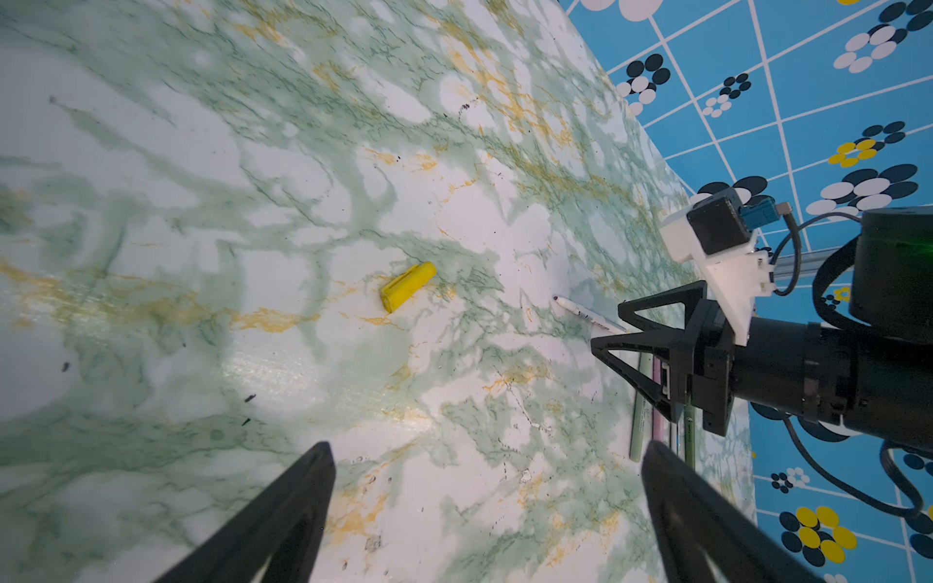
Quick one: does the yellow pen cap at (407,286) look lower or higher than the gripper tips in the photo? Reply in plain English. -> The yellow pen cap at (407,286) is higher in the photo.
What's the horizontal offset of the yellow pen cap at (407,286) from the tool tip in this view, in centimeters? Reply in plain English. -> Something like 4.7 centimeters to the left.
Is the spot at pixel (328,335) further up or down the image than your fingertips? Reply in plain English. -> In the image, the spot at pixel (328,335) appears further up.
